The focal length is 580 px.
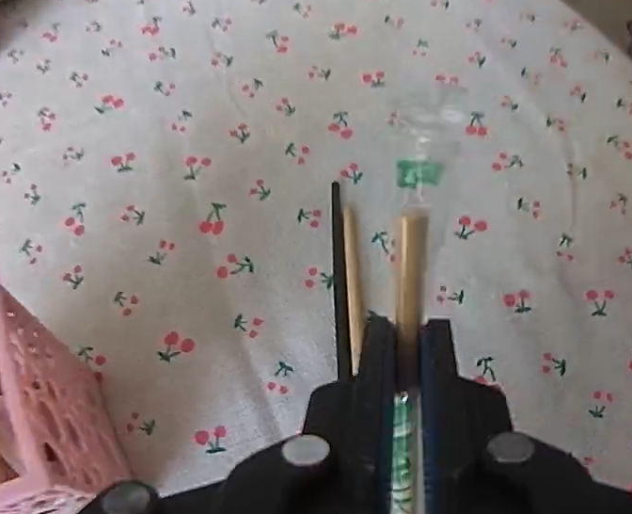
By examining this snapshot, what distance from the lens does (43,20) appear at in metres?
0.350

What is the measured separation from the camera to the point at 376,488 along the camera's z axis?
0.078m

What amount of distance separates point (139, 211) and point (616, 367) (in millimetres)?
242

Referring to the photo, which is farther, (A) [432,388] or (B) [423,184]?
(B) [423,184]

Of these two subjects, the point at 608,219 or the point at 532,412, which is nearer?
the point at 532,412

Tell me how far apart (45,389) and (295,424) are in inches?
4.08

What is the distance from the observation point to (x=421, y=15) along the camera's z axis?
0.348 meters

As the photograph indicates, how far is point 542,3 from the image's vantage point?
355 millimetres

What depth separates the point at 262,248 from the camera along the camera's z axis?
0.274 m

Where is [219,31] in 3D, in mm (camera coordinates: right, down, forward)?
(-64, -139, 341)

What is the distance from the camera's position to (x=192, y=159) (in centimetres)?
29.8

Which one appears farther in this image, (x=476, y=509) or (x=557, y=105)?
(x=557, y=105)

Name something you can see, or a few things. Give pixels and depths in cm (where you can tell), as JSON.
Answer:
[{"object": "black chopstick", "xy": [340, 274], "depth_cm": 26.4}, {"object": "clear wrapper", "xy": [410, 259]}, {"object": "cherry-print tablecloth", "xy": [526, 127], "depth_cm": 30.3}]

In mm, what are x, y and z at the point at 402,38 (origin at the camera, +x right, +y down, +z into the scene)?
(51, -135, 338)

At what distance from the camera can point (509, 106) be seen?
1.018 ft

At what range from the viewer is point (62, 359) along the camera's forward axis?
21.1cm

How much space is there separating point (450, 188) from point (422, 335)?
0.611 ft

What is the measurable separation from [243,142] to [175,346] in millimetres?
115
